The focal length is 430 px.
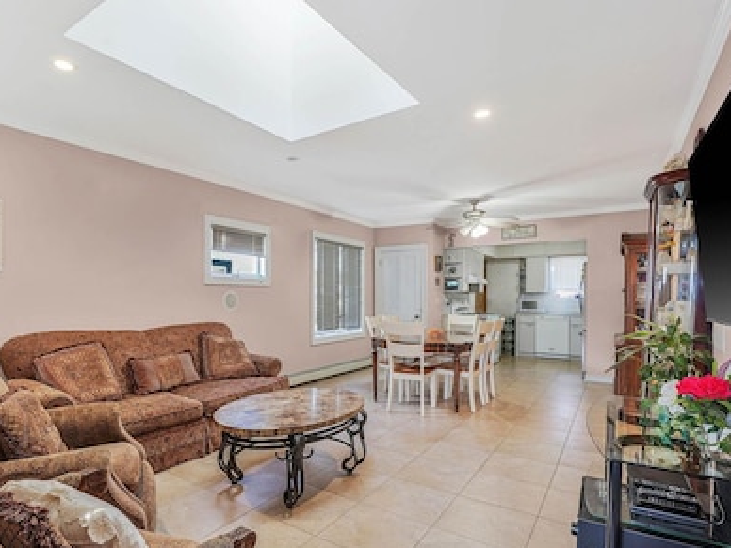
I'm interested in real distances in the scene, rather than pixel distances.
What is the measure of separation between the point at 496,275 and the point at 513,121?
6.67m

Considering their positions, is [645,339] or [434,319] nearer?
[645,339]

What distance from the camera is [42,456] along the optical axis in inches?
61.2

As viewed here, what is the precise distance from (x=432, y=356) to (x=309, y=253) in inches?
88.4

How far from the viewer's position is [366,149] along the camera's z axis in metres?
4.00

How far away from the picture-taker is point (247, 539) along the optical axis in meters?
1.08

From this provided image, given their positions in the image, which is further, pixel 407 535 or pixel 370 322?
pixel 370 322

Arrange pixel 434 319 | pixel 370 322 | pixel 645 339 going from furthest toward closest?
pixel 434 319 → pixel 370 322 → pixel 645 339

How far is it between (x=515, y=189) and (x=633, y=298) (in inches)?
76.8

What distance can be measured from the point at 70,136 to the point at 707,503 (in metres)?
4.42

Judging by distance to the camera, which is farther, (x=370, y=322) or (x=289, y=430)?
(x=370, y=322)

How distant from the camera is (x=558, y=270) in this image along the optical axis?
905 centimetres

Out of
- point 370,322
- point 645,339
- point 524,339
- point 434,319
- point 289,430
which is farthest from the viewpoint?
point 524,339

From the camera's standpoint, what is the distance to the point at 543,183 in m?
5.20

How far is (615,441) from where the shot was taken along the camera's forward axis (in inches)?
64.0

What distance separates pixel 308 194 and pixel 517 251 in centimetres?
460

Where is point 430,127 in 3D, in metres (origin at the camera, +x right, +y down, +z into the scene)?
(0.47, -1.13, 3.51)

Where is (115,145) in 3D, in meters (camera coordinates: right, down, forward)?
(-2.22, -1.12, 3.63)

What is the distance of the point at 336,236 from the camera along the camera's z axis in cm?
665

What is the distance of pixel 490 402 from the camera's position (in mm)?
5087

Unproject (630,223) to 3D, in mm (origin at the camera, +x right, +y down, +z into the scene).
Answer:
(3587, -666, 6466)

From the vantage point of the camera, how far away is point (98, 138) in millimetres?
3484

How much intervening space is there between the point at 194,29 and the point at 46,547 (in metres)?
2.87
